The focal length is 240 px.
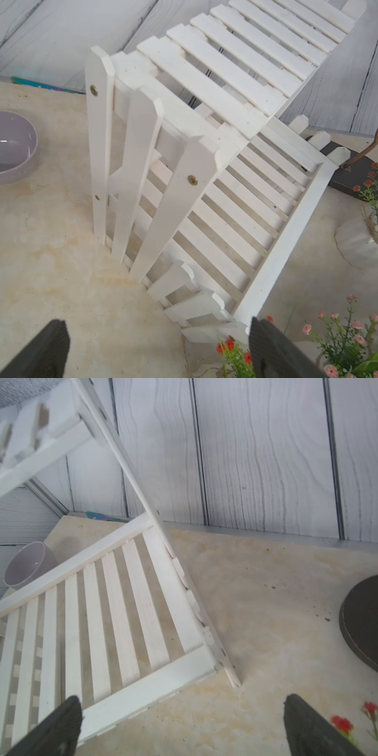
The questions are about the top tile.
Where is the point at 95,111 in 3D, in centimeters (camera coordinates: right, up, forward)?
(-6.5, 5.1, 15.9)

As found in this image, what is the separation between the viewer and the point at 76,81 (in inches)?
18.88

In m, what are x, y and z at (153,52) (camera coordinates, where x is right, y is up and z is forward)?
(-0.025, 0.091, 0.168)

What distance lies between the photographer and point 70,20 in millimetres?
389

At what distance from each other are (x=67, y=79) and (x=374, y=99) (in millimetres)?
717

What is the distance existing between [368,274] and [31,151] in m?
0.647

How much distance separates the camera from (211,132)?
0.487ft

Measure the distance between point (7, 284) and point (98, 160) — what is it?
0.243 meters

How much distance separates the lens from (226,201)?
304mm

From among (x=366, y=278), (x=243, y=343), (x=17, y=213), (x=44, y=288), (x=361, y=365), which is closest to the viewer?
(x=243, y=343)

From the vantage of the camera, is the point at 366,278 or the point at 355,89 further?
the point at 355,89

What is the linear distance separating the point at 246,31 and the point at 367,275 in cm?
49.2

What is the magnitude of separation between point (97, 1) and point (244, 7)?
0.275 metres

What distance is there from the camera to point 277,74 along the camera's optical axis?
0.201 metres

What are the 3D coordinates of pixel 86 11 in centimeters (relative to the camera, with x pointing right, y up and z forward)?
(-17.3, 28.1, 38.3)

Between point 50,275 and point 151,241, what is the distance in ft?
0.654

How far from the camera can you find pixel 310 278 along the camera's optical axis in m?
0.461

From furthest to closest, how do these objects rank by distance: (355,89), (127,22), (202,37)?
(355,89), (127,22), (202,37)

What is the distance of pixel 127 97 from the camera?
0.466ft

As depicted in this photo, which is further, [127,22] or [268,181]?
[127,22]

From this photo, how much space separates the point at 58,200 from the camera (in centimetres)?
36.6

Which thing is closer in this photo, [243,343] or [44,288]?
[243,343]

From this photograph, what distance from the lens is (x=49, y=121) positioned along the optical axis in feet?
1.398
